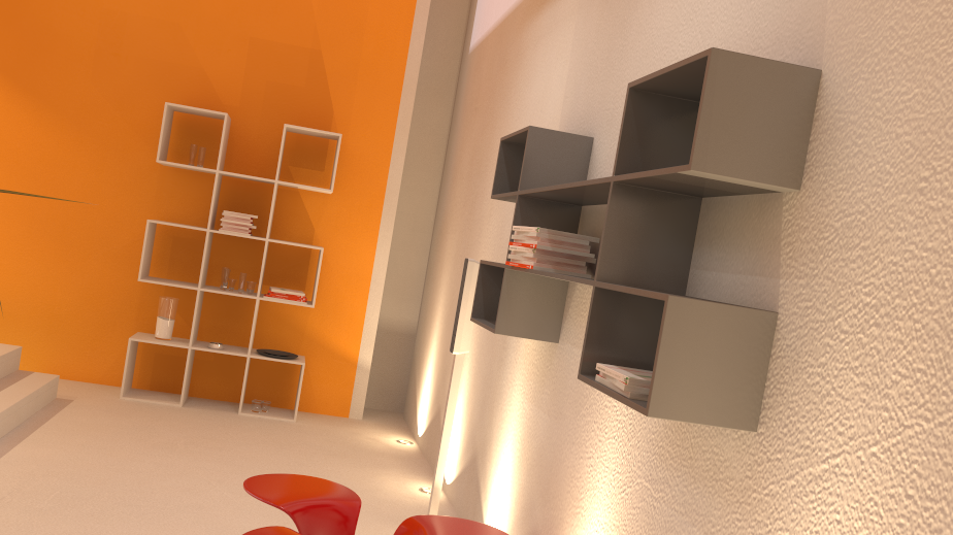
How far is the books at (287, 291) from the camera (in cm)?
631.9
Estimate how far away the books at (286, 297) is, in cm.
633.0
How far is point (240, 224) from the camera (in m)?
6.293
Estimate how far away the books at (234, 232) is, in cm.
630.0
